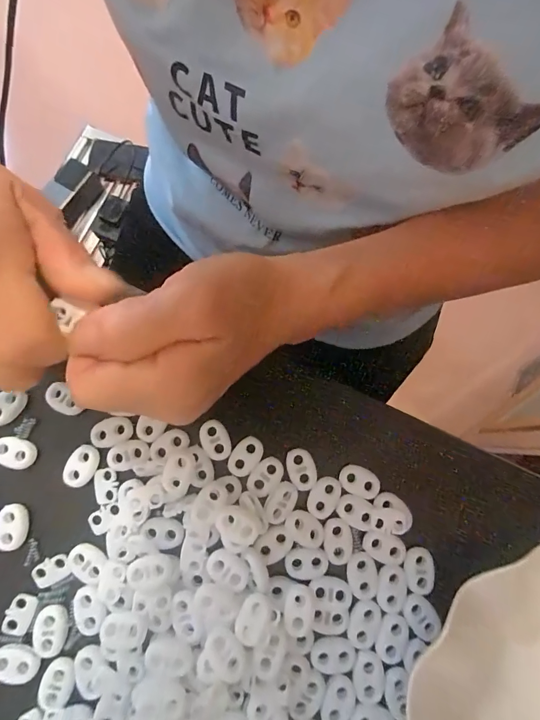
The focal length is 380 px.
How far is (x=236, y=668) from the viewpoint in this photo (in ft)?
0.573

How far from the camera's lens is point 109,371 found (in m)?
0.147

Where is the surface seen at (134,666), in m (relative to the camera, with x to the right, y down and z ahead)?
(-0.066, 0.150, 0.185)

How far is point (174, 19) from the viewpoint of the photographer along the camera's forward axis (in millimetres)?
176

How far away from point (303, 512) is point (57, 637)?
137mm

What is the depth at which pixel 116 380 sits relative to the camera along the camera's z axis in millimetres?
145

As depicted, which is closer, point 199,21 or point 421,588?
point 199,21

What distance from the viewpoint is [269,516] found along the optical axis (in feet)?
0.650

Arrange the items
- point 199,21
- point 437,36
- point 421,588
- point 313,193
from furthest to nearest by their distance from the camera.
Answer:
point 313,193
point 421,588
point 199,21
point 437,36

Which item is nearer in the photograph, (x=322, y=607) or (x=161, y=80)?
(x=322, y=607)

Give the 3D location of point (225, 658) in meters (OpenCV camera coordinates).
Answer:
(-0.021, 0.139, 0.176)

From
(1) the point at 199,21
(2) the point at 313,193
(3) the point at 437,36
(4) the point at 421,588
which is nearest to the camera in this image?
(3) the point at 437,36

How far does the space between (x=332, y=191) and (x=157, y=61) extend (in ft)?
0.381

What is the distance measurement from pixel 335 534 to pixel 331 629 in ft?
0.148

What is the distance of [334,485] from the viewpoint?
0.207 m

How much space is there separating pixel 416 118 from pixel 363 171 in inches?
1.54

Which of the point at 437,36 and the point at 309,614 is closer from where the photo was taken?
the point at 437,36

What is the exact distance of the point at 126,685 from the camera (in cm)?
18.3

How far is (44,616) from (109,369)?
0.142m

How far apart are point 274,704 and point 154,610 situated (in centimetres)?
7.2

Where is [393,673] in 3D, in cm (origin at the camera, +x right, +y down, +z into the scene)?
(6.2, 15.7, 19.0)

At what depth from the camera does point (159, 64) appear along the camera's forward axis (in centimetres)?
20.3

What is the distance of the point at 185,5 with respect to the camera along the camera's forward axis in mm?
169
